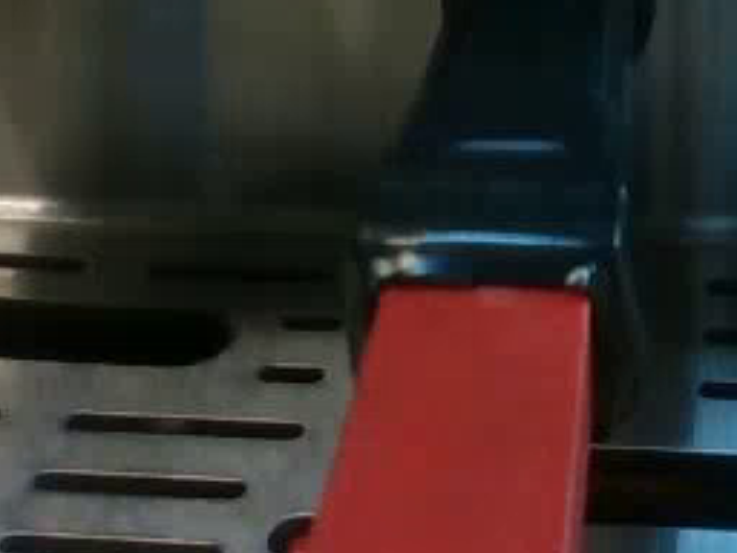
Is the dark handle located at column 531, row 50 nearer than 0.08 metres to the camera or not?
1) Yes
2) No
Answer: 2)
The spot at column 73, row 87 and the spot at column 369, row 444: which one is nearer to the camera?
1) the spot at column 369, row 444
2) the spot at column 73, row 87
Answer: 1)
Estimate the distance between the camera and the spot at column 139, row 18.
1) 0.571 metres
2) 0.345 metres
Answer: 2)
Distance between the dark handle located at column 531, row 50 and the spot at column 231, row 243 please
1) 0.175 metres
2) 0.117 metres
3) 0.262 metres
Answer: 1)
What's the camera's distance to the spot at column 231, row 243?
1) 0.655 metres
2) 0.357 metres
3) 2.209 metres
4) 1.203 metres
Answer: 2)
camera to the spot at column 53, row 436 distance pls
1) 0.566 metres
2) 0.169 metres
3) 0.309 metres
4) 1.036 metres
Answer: 3)
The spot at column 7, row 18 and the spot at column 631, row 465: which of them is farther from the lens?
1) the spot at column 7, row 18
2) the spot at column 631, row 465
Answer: 1)
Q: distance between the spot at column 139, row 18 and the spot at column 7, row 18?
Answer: 0.027 metres
